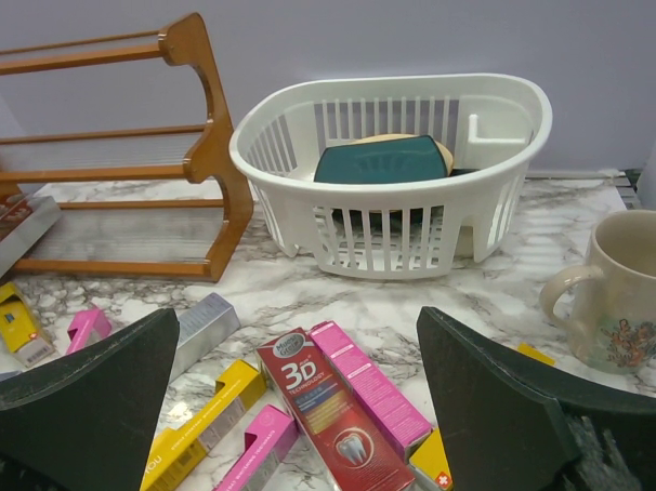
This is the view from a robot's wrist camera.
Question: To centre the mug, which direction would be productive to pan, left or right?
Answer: Right.

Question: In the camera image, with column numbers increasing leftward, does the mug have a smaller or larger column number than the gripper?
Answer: Smaller.

